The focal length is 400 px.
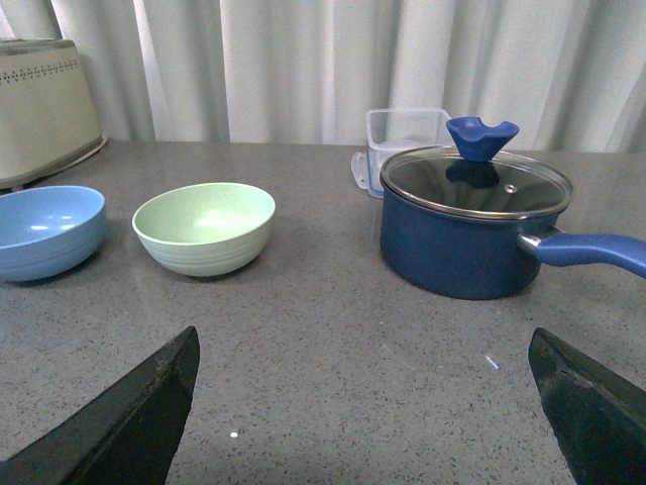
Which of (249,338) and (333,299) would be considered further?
(333,299)

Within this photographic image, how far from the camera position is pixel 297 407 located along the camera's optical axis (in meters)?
0.262

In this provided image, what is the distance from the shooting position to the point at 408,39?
665mm

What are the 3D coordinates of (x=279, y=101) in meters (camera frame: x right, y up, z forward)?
(-0.083, 0.271, 0.746)

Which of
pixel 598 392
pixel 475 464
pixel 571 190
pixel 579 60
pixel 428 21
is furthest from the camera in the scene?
pixel 579 60

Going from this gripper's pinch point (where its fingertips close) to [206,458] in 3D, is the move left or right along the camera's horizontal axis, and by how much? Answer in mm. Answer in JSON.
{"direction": "left", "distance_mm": 76}

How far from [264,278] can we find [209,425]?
0.161m

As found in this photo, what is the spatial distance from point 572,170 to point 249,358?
620 millimetres

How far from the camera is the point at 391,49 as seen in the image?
0.695m

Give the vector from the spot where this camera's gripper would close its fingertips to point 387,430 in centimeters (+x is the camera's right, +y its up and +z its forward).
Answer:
(3.1, -9.0, 14.6)

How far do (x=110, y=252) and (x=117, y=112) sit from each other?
0.449 meters

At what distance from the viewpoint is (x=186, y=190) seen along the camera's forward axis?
42.7cm

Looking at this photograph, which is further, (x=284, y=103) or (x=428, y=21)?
(x=284, y=103)

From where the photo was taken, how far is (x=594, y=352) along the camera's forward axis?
30.5 centimetres

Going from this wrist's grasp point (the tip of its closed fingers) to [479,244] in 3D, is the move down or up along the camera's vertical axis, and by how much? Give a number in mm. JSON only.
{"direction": "up", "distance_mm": 25}

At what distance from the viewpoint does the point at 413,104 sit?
713mm

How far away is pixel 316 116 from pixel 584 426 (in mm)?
735

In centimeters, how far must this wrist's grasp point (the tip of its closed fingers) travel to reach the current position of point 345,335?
22.5

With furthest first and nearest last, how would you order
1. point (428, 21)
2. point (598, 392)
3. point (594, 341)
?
point (428, 21)
point (594, 341)
point (598, 392)

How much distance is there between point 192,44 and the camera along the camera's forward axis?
69.9 centimetres

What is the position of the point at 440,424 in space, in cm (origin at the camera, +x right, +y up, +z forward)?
(7.3, -11.1, 24.9)

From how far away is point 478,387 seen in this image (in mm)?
275

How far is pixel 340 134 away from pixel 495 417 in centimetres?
60.6

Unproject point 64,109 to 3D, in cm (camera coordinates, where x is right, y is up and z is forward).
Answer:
(-41.6, 22.1, 63.9)

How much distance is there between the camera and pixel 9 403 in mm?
266

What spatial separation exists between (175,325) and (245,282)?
78mm
